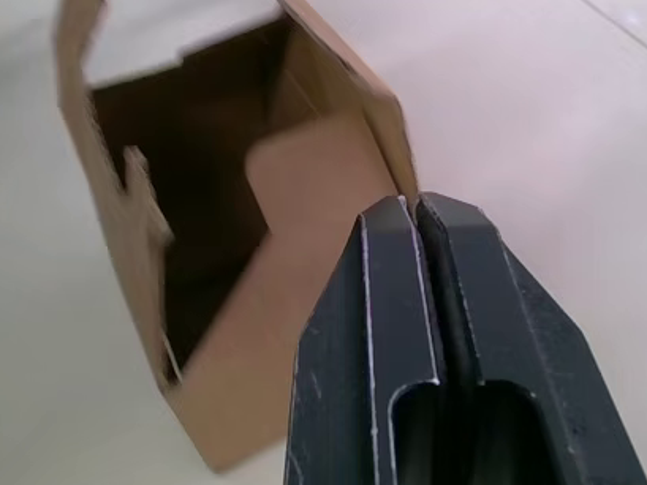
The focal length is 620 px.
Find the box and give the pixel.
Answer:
(220, 245)

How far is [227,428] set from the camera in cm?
16.1

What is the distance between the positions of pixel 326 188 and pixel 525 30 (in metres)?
0.190

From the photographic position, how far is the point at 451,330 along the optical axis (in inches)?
2.57

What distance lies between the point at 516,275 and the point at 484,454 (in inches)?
0.81

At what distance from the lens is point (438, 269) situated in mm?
73

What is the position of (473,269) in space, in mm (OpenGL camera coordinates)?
(17, -3, -70)

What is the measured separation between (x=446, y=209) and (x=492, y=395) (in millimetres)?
30

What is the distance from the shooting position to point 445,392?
0.061m

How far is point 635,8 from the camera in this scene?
278 mm

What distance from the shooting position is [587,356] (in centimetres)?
6.4

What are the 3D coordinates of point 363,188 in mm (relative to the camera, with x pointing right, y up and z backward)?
(9, 12, -132)

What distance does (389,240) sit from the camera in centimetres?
7.4

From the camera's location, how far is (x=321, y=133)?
0.133 m
